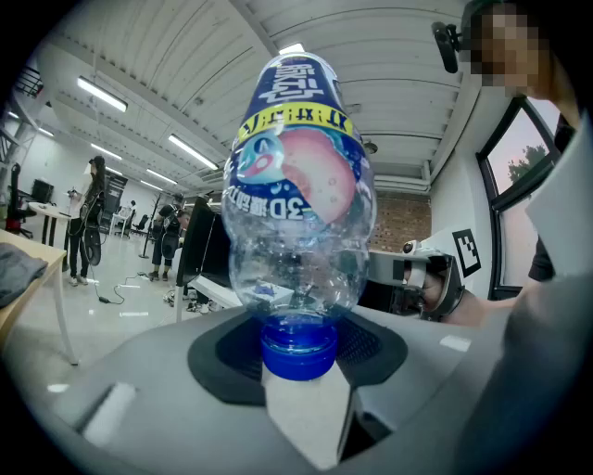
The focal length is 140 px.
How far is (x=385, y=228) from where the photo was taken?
84.69 inches

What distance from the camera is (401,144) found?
1.539 m

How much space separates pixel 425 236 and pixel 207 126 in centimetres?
426.2

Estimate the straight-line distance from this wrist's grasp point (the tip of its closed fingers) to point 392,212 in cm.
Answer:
267.9

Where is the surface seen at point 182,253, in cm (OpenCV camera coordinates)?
(-55.7, 9.0, 57.6)

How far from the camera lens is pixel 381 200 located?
7.441 ft

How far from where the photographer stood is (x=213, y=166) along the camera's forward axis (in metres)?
2.603

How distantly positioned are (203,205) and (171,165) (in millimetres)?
4679

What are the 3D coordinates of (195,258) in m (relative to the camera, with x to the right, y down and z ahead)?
(-0.592, 0.136, 0.718)

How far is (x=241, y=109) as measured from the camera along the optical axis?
1.544m

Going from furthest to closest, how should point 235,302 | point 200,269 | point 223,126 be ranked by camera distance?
1. point 223,126
2. point 200,269
3. point 235,302

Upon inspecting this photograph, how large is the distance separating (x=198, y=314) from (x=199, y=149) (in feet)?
10.749

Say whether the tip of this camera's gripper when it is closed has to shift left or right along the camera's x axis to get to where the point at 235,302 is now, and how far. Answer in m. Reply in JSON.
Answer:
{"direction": "left", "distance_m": 0.323}

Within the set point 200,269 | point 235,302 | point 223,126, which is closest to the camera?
point 235,302

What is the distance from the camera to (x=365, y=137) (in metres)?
1.679

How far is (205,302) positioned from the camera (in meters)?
1.818

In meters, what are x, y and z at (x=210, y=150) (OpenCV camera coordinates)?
(-1.860, -1.864, 2.530)

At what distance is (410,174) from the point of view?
188.0cm

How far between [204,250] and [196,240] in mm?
230

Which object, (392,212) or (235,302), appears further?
(392,212)

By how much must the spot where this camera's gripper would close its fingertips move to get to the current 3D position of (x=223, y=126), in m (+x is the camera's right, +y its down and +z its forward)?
(-1.251, -1.945, 1.802)

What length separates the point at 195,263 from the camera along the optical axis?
2.396 ft

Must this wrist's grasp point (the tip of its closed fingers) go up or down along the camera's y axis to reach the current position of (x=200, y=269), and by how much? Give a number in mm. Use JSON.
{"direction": "down", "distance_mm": 190}

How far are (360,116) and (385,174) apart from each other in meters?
1.118

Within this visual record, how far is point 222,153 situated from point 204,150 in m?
0.587

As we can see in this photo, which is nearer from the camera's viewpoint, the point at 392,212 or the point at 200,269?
the point at 200,269
